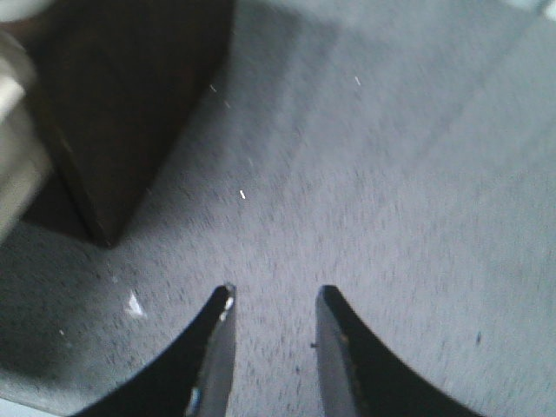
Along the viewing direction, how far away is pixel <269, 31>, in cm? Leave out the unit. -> 48.5
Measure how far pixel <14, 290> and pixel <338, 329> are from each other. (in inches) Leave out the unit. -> 11.8
